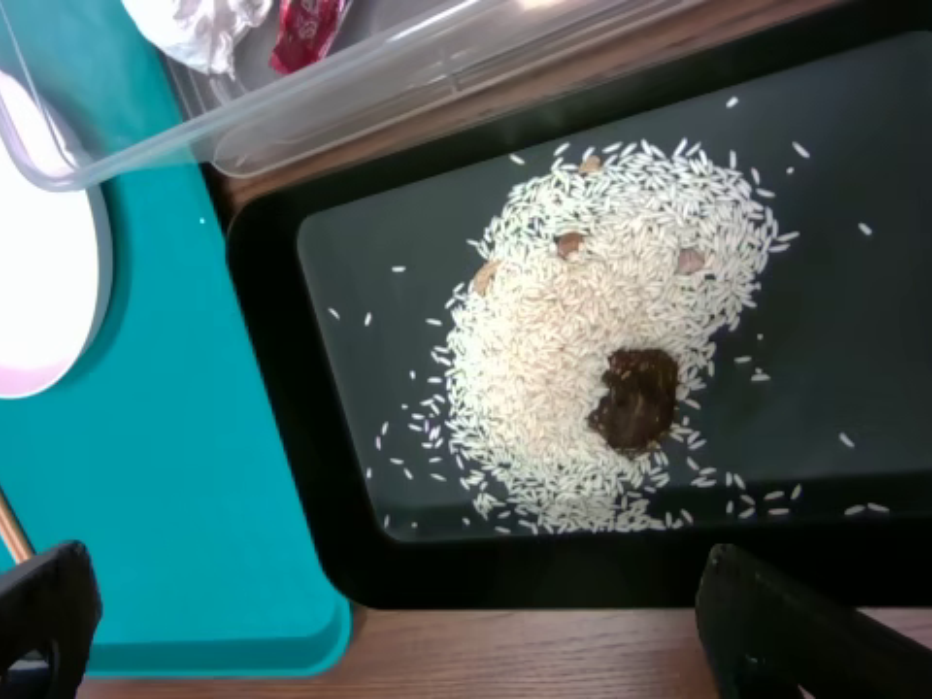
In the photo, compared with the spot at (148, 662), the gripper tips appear higher.
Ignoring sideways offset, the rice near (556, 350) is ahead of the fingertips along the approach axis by 0.166m.
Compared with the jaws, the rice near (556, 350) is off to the right.
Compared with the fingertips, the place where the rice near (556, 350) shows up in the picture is higher.
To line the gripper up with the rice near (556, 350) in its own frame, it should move 0.066m to the right and 0.039m down.
